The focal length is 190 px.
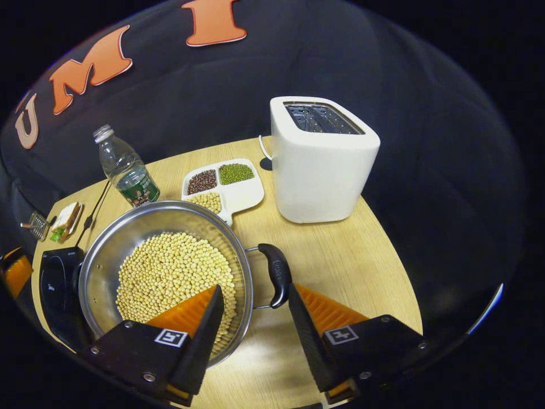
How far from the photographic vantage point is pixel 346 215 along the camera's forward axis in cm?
23.9

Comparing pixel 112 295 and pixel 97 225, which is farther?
pixel 97 225

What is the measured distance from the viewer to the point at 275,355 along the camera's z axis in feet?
0.43

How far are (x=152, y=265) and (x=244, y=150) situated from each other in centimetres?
33.5

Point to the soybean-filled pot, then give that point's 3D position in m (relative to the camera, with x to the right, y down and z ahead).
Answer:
(167, 272), at (-0.137, 0.100, 0.202)

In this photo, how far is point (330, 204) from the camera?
0.719ft

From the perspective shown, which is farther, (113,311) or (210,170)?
(210,170)

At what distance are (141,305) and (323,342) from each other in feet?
0.77

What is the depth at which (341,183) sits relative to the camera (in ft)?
0.63

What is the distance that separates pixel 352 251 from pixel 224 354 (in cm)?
19.3

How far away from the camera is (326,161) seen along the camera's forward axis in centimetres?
16.9

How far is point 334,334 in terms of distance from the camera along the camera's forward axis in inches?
2.44

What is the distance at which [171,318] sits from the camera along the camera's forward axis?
2.99 inches

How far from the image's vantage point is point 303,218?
238 mm

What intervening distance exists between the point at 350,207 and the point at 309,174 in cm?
8.7

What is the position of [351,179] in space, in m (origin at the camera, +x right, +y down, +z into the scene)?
(0.085, -0.031, 0.188)

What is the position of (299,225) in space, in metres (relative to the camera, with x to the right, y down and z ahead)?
(0.037, 0.031, 0.252)
